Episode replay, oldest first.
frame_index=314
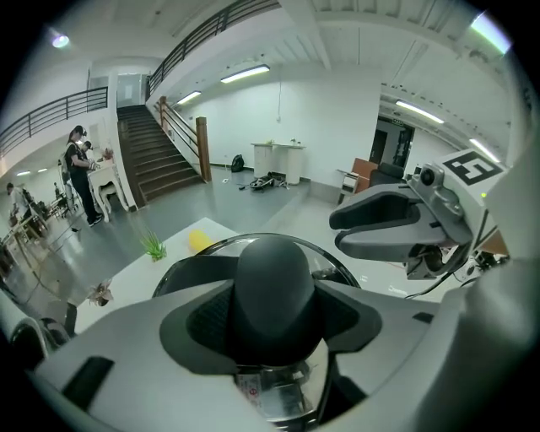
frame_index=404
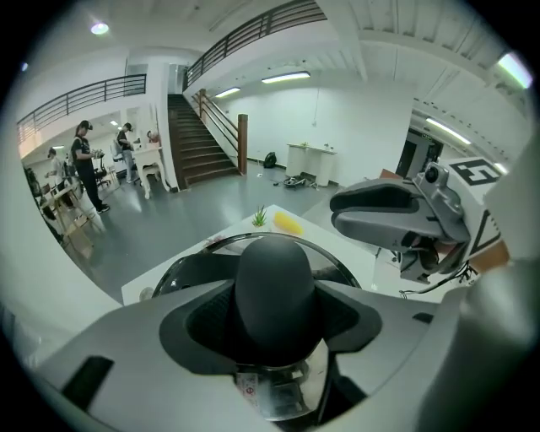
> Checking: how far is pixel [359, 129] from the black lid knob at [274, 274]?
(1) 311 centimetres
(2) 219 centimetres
1
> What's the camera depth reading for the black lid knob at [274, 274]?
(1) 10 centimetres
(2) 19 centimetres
1
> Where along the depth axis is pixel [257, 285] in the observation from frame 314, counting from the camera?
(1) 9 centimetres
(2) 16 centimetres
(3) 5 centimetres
1
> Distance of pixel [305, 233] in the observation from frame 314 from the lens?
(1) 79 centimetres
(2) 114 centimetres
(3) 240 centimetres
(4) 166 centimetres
4
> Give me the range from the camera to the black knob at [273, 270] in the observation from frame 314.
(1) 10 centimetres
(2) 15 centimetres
1
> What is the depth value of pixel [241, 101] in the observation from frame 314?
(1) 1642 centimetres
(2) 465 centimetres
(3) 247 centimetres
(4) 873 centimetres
3
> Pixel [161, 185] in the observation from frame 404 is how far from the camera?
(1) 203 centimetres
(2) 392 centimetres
1
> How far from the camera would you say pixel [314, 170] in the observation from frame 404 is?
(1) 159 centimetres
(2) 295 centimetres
2
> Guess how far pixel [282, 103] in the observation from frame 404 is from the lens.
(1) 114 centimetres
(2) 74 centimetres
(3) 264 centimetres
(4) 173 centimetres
3
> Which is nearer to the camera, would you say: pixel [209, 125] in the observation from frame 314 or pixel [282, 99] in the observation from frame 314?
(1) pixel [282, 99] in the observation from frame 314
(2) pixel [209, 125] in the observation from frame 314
1
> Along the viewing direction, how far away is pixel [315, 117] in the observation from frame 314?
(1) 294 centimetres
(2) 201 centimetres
2
